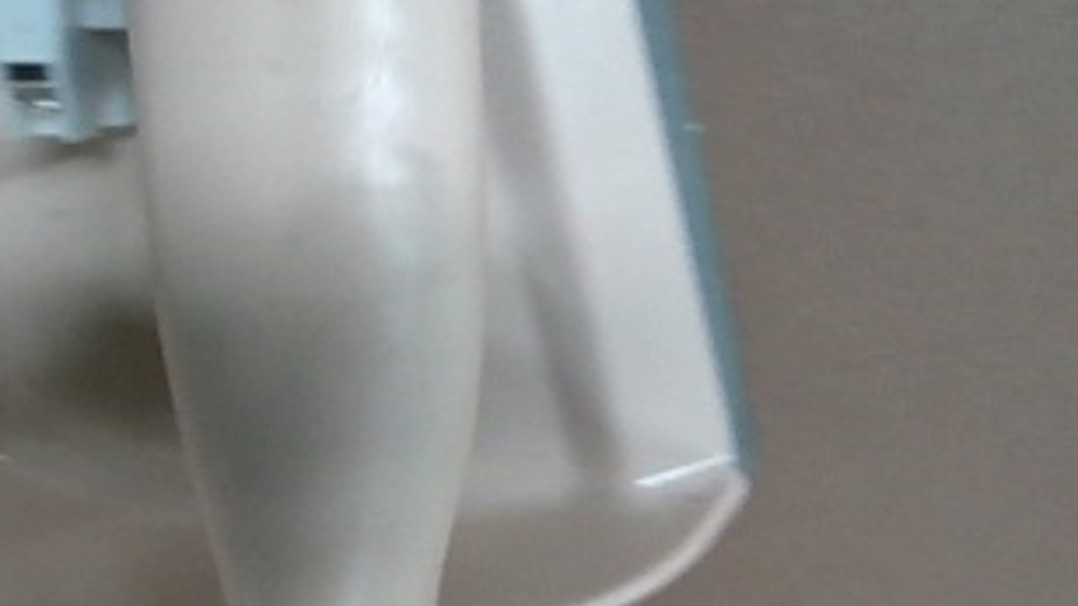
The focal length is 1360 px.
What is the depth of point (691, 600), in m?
0.225
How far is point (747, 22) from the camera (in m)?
0.196
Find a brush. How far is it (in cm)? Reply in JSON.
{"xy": [320, 285], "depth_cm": 14.4}
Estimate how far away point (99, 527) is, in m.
0.213
